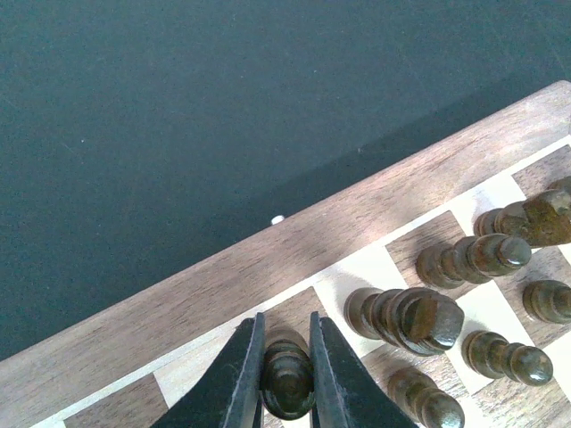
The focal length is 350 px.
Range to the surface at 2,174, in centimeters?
Somewhere near 15.1 cm.

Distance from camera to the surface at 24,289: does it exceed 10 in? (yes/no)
no

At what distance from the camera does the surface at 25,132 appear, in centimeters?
It's about 15.5 cm away.

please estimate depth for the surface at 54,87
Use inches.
Around 6.3 in.

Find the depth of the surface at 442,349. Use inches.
Somewhere near 2.8 in.

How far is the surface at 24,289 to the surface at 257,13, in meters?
The distance is about 0.165 m.

